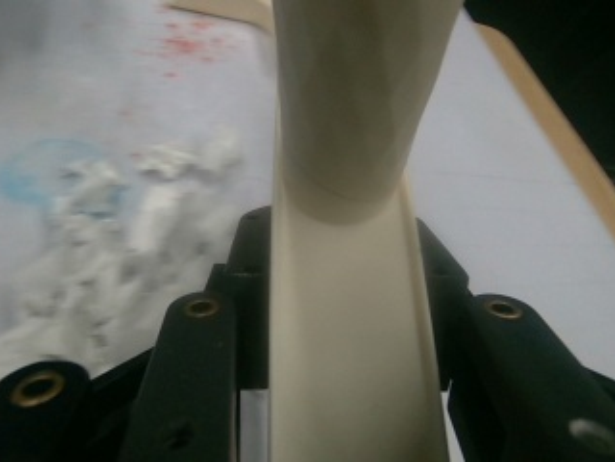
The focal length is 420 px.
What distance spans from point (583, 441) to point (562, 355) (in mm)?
17

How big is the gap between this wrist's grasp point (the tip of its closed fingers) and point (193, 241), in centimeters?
10.1

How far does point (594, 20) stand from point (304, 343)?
60.84 inches

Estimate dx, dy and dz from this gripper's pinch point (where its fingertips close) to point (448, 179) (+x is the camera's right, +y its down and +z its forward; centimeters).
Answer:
(9.4, -4.4, 18.5)

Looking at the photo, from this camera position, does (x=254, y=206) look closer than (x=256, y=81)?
Yes

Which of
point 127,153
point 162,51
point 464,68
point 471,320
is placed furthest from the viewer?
point 464,68

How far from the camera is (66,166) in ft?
0.625

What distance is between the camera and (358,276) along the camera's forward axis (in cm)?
8.2

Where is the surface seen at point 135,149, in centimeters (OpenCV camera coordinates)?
(-8.9, -4.2, 21.1)

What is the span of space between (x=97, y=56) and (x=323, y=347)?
0.237m

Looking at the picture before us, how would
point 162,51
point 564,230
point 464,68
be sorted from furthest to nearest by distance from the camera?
point 464,68 > point 564,230 > point 162,51

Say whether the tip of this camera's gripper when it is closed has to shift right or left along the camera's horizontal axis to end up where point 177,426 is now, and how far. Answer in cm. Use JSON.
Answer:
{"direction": "left", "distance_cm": 2.1}

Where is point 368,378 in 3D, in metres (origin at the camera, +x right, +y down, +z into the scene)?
(0.010, 0.024, 0.070)

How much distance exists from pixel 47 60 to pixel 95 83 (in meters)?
0.028

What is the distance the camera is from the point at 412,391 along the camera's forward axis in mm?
69

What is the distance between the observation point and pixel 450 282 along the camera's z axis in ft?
0.275

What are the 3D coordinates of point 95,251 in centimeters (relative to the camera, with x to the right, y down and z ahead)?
(-9.0, 0.9, 17.3)

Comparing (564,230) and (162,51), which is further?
(564,230)

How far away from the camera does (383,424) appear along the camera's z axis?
66 mm

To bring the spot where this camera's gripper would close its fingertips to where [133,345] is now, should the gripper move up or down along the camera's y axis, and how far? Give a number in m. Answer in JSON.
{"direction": "down", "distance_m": 0.036}

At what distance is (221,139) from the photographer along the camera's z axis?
23.7 cm

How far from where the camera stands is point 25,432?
5.1cm

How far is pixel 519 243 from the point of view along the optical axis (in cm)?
29.0

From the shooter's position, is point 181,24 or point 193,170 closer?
point 193,170

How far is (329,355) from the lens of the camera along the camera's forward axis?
0.072m

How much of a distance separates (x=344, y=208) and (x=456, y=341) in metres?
0.035

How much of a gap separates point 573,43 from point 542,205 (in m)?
1.263
